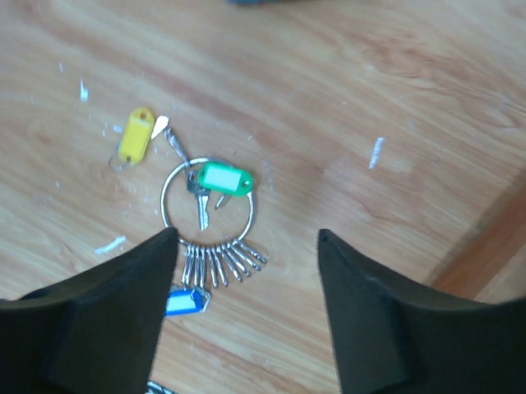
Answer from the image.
the yellow tag seen at (141,121) L/R of the jaws - Left.
measured fingertip distance to the green tag seen at (216,176) - 123 mm.
range to the blue-tagged key seen at (185,300) - 292 mm.
the yellow tag seen at (141,121) along-axis offset from the jaw tips - 141 mm.
the blue-tagged key seen at (185,300) left/right from fingers - Left 62 mm.
